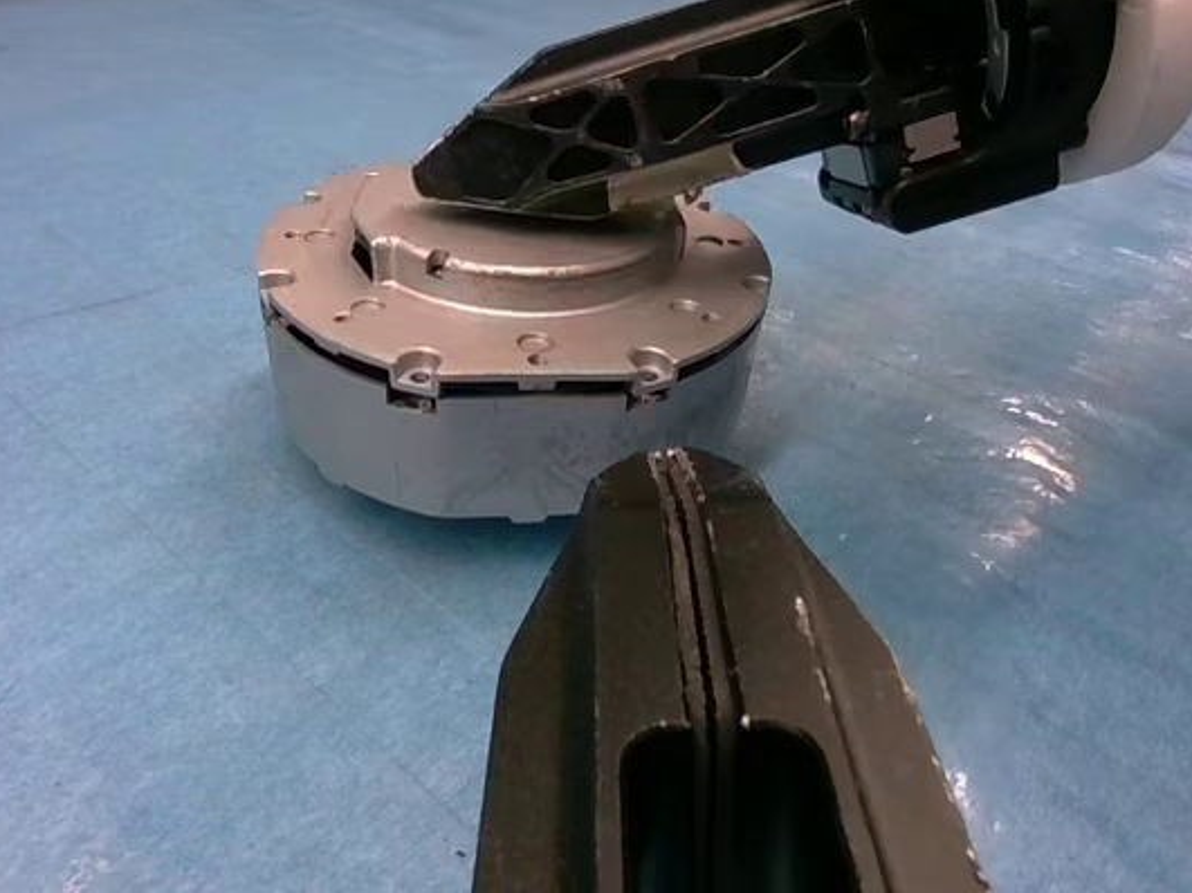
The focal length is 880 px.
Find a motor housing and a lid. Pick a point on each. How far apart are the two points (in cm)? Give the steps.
Motor housing: at (508, 420), depth ≈ 13.3 cm
Lid: at (517, 279), depth ≈ 13.7 cm
Gap in the image plane ≈ 2.2 cm
Depth gap = 13.7 - 13.3 = 0.4 cm
Distance = √(gap in the image plane² + depth gap²) = √(2.2² + 0.4²) = 2.2 cm
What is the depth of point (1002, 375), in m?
0.21
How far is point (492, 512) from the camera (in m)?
0.14
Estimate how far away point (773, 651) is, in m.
0.07
